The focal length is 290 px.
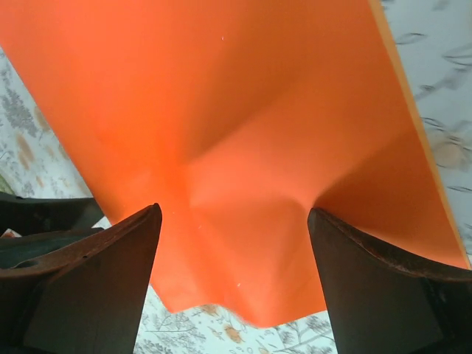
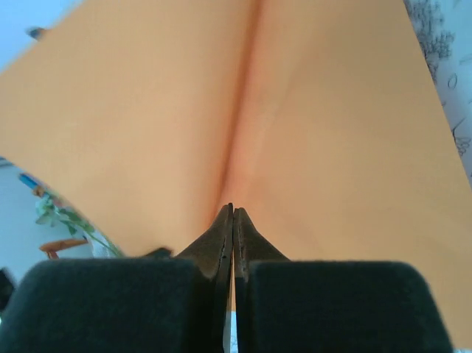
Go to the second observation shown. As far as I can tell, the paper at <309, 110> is 0.222 m from the camera.
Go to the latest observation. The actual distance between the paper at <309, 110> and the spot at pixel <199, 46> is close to 0.105 m.
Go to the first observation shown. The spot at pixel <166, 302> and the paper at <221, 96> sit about 0.255 m from each other.
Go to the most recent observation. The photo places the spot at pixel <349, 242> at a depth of 0.220 m.
